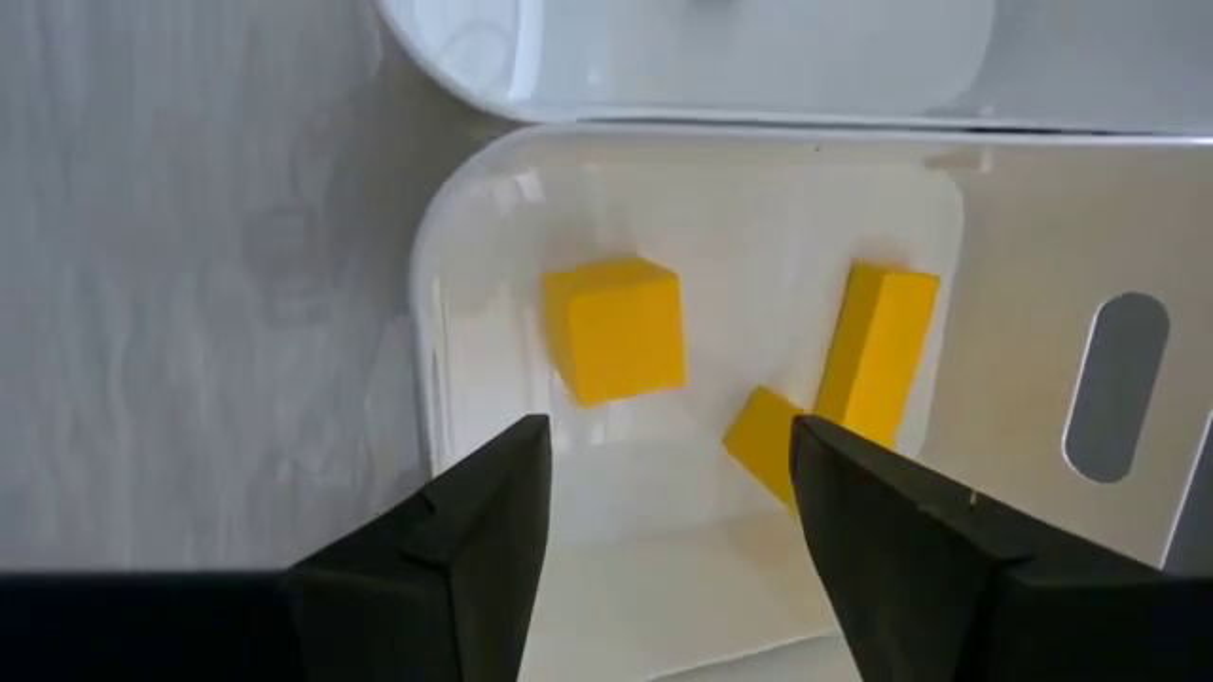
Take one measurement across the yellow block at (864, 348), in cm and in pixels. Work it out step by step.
True span ~ 2.9 cm
Endpoints: (834, 340), (918, 363)
Span in the image = sqrt((918 - 834)**2 + (363 - 340)**2) = 87 px
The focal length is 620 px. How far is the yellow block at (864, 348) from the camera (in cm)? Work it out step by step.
Depth = focal length * true span / span in the image = 620 * 2.9 / 87 = 20.7 cm
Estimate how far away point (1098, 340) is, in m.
0.177
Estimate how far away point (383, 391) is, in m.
0.174
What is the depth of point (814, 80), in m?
0.185
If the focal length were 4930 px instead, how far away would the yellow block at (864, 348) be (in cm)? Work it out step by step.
Depth = focal length * true span / span in the image = 4930 * 2.9 / 87 = 164.3 cm
